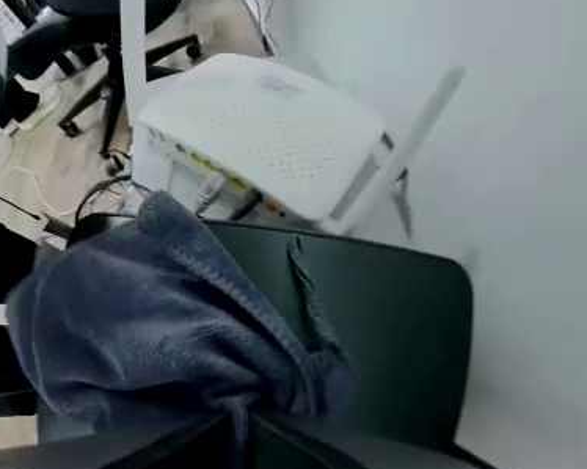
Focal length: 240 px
depth of the point at (342, 184) Answer: Roughly 16.2 centimeters.
What's the range from the camera to the bunched blue terry cloth @ (156, 323)? Answer: Roughly 9.1 centimeters.
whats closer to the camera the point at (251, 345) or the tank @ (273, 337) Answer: No tank visible.
